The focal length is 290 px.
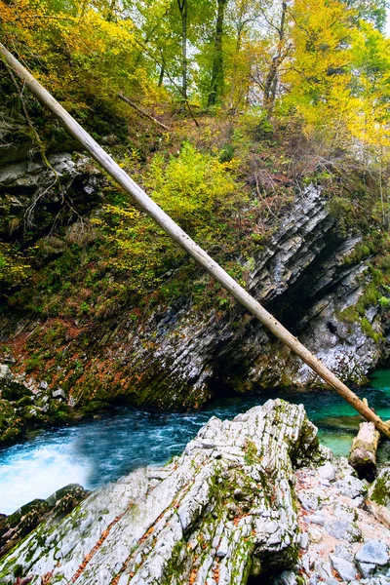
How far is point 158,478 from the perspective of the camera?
3.78m

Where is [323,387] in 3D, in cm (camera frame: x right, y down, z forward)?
(438, 325, 1008)

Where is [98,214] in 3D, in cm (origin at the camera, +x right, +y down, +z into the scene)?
(-322, -259, 987)

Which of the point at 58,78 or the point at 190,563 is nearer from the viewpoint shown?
the point at 190,563

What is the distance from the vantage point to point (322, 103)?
39.5 feet

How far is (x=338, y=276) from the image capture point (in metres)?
11.7

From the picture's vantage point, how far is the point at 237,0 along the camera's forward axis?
13.4 meters

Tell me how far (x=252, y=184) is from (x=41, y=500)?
1036cm

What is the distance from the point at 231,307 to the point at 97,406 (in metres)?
4.36

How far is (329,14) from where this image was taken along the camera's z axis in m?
11.6

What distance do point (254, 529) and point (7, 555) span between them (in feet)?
8.37

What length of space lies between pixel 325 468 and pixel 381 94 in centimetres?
1506

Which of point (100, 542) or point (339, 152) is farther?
point (339, 152)

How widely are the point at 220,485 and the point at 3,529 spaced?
9.47ft

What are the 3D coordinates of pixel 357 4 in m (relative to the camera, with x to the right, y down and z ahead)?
(10.41, -18.48, 18.91)

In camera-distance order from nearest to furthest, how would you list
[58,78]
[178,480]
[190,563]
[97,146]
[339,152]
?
[190,563] < [178,480] < [97,146] < [58,78] < [339,152]

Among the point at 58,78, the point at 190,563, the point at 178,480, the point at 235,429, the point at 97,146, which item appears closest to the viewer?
the point at 190,563

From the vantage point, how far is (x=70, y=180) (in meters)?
9.30

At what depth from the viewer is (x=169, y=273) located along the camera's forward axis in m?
8.95

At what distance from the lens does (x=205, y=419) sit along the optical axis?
24.7 feet

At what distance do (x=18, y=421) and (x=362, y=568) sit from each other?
642 centimetres

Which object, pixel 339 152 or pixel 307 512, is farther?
pixel 339 152

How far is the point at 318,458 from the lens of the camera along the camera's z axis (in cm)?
534
